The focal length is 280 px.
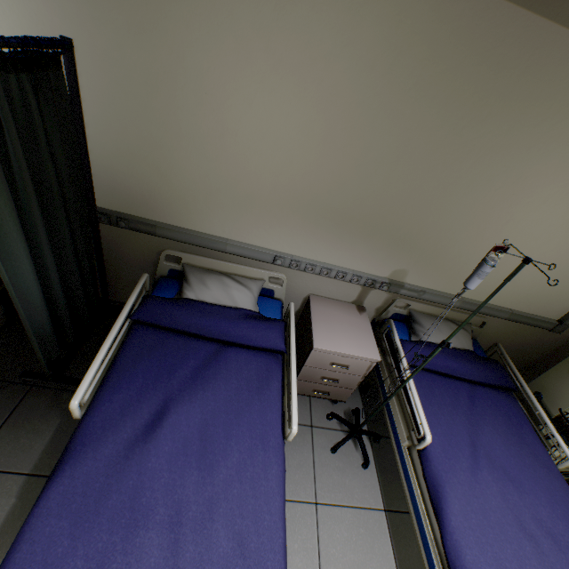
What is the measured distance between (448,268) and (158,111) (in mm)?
2279

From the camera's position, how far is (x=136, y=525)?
1.11 m

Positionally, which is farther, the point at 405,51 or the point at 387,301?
the point at 387,301

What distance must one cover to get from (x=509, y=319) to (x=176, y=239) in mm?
2909

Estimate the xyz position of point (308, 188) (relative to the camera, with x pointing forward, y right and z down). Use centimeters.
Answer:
(187, 15, -63)

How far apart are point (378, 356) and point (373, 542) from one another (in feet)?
3.78

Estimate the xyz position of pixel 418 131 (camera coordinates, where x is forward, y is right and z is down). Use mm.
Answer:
(1646, 774, -887)

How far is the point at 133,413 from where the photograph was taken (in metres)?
1.39

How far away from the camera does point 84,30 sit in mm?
1389

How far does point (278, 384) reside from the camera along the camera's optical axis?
1.73 metres

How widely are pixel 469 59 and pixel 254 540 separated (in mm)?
2452

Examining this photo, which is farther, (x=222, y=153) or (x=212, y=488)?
(x=222, y=153)

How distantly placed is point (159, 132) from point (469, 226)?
2134mm

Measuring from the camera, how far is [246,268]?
2.15 m

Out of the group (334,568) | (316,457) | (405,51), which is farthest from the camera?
(316,457)

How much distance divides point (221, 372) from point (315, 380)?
0.86 meters

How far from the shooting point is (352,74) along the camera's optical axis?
58.4 inches

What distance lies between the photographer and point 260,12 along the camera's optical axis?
134cm

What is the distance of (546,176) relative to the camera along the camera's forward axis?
1.80 m

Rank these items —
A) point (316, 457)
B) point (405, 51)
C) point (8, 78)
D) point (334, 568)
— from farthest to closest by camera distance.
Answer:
point (316, 457), point (334, 568), point (405, 51), point (8, 78)

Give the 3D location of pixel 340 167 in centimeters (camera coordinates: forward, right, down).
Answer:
(178, 35, -73)

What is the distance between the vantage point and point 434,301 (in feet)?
7.93

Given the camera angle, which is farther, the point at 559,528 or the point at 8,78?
the point at 559,528
